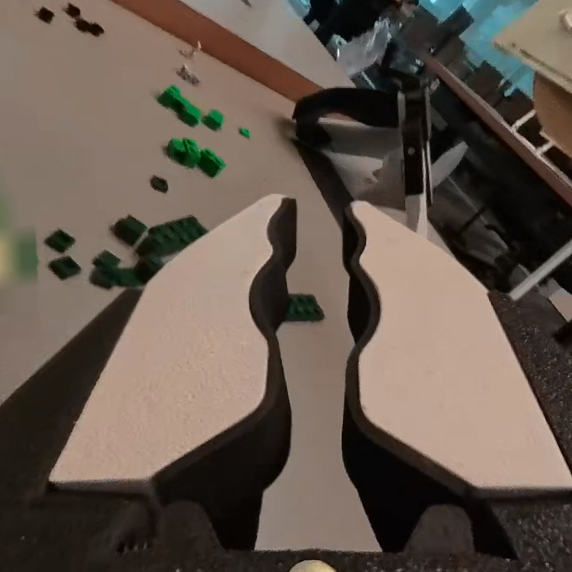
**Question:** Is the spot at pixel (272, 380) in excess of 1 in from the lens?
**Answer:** yep

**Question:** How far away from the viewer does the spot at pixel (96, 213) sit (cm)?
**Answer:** 22.7 cm

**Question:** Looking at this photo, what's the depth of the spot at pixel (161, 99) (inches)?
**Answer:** 13.2 in

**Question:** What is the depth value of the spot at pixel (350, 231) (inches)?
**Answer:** 4.6 in

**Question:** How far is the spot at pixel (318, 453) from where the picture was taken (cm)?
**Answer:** 21.4 cm

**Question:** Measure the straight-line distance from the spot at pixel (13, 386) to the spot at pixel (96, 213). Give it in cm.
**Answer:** 9.4 cm

